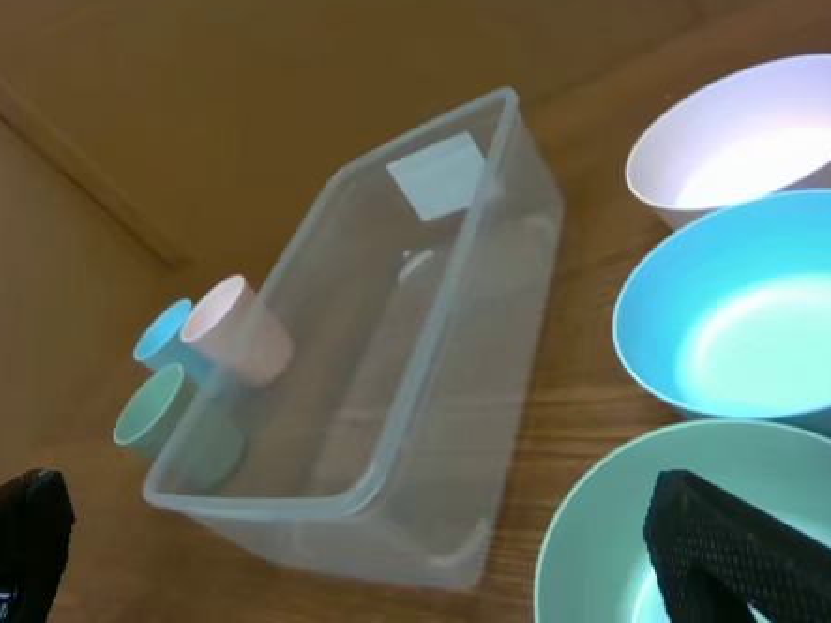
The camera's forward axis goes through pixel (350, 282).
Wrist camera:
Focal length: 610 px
Tell me where the small teal cup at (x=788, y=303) is, measured from the fingertips: x, y, z in millimetres, camera axes x right, y down, z forward. -> (207, -25, 190)
